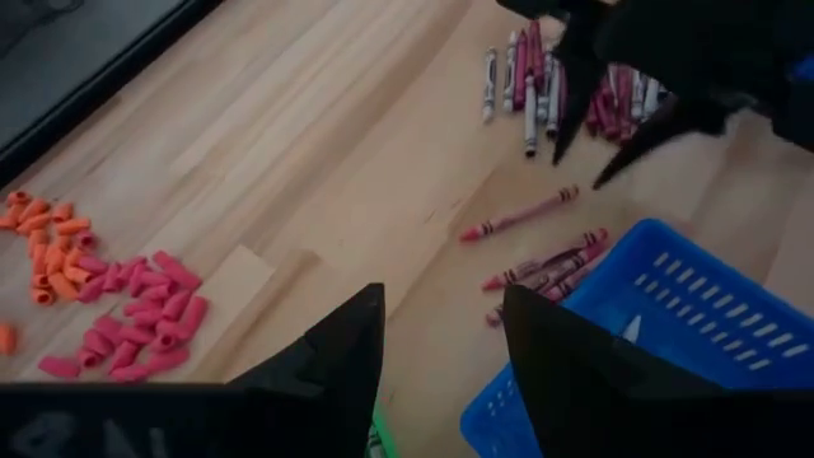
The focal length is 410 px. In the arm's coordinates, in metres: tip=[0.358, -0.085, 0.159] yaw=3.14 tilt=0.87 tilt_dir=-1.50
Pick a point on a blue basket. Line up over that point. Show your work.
Blue basket: at (719, 328)
Spot straight below the gripper: (451, 396)
Offset right in the picture ≈ 0.150 m
Offset up in the picture ≈ 0.027 m
Picture right, in the arm's axes = (cos(yaw), sin(yaw)) = (cos(3.14), sin(3.14)) = (-1.000, 0.002)
Picture up, in the arm's axes = (-sin(yaw), cos(yaw)) = (-0.002, -1.000)
Move = offset right × picture right + offset up × picture up = 0.150 × (-1.000, 0.002) + 0.027 × (-0.002, -1.000) = (-0.150, -0.027) m
Goal = tip + move = (0.358, -0.085) + (-0.150, -0.027) = (0.208, -0.112) m
Length of the move = √((-0.150)² + (-0.027)²) = 0.152 m
Lined up before the move (within 0.02 m)? 0.152 ≥ 0.02, so no
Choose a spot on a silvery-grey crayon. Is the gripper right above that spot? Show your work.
Silvery-grey crayon: at (490, 51)
Spot straight below the gripper: (451, 396)
Offset right in the picture ≈ 0.051 m
Offset up in the picture ≈ 0.288 m
Picture right, in the arm's axes = (cos(yaw), sin(yaw)) = (cos(3.14), sin(3.14)) = (-1.000, 0.002)
Picture up, in the arm's axes = (-sin(yaw), cos(yaw)) = (-0.002, -1.000)
Move = offset right × picture right + offset up × picture up = 0.051 × (-1.000, 0.002) + 0.288 × (-0.002, -1.000) = (-0.052, -0.288) m
Goal = tip + move = (0.358, -0.085) + (-0.052, -0.288) = (0.306, -0.373) m
Length of the move = √((-0.052)² + (-0.288)²) = 0.293 m
Lined up (within 0.02 m)? 0.293 ≥ 0.02, so no
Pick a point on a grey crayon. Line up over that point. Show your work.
Grey crayon: at (529, 76)
Spot straight below the gripper: (451, 396)
Offset right in the picture ≈ 0.079 m
Offset up in the picture ≈ 0.246 m
Picture right, in the arm's axes = (cos(yaw), sin(yaw)) = (cos(3.14), sin(3.14)) = (-1.000, 0.002)
Picture up, in the arm's axes = (-sin(yaw), cos(yaw)) = (-0.002, -1.000)
Move = offset right × picture right + offset up × picture up = 0.079 × (-1.000, 0.002) + 0.246 × (-0.002, -1.000) = (-0.079, -0.246) m
Goal = tip + move = (0.358, -0.085) + (-0.079, -0.246) = (0.279, -0.331) m
Length of the move = √((-0.079)² + (-0.246)²) = 0.258 m
Lined up before the move (within 0.02 m)? 0.258 ≥ 0.02, so no
